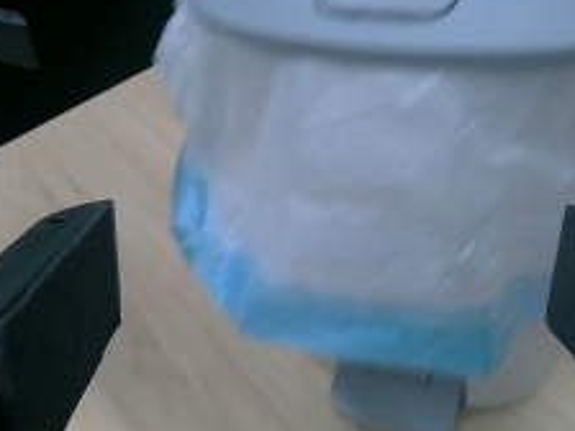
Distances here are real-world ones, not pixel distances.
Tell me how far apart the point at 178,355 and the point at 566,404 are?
0.239 m

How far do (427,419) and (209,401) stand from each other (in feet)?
0.444

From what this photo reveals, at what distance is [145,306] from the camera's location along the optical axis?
41.2 cm

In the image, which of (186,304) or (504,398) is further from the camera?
(186,304)

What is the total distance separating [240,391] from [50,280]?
30.9 centimetres

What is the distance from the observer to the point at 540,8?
156 mm

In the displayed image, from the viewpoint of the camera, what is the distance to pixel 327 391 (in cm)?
34.7

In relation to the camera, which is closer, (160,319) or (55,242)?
(55,242)

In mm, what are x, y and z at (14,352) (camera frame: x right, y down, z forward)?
(-29, 15, 59)

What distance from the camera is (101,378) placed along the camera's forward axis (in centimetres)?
37.6

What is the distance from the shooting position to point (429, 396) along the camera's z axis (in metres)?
0.302

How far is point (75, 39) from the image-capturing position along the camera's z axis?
114.5cm

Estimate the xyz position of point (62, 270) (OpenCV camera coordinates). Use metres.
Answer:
(-0.027, 0.007, 0.067)

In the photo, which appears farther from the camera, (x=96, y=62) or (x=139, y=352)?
(x=96, y=62)

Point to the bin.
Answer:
[455,175]

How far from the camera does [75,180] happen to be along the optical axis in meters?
0.528

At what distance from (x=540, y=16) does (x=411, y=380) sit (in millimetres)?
213

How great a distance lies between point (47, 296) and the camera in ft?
0.212
